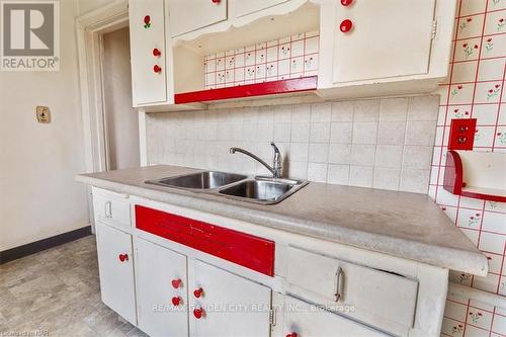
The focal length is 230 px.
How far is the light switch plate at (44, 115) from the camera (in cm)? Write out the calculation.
Edge pixels: (43, 106), (43, 123)
True span ≈ 15.8 cm
Span in the image = 123 − 106 = 17 px
Depth = focal length × true span / span in the image = 230 × 15.8 / 17 = 213.8 cm
